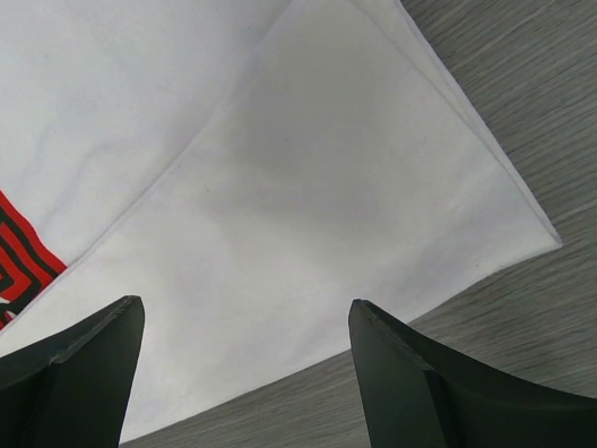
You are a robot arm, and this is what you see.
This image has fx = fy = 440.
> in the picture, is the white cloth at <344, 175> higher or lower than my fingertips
Higher.
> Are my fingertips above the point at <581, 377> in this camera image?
Yes.
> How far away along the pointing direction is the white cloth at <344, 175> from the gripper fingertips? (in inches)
~2.4 in.
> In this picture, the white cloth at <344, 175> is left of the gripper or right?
Right.
